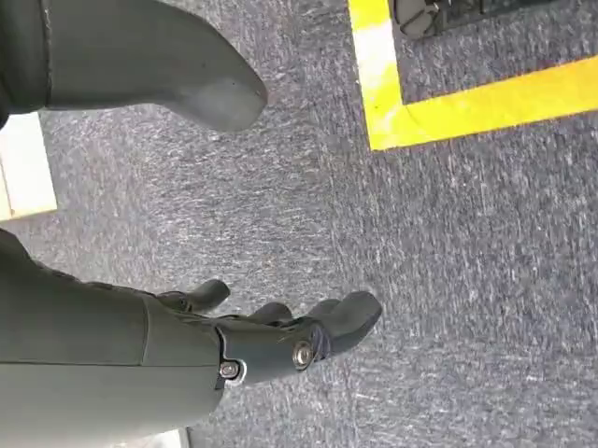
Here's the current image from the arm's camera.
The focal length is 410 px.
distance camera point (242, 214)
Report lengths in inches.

approximately 32.3 in

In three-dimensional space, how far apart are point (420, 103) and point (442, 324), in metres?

approximately 0.342 m

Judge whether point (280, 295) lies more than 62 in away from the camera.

no

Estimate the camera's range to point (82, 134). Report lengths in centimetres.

approximately 105.3 cm

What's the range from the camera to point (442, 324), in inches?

approximately 25.6 in

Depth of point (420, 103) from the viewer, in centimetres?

approximately 60.7 cm

